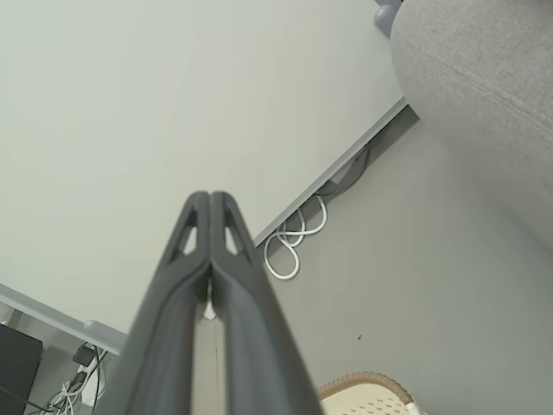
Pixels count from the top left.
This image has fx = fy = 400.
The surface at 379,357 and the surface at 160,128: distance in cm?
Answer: 53.7 cm
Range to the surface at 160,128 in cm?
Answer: 72.0 cm
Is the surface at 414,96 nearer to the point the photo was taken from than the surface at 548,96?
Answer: no
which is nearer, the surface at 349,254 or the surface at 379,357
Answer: the surface at 379,357
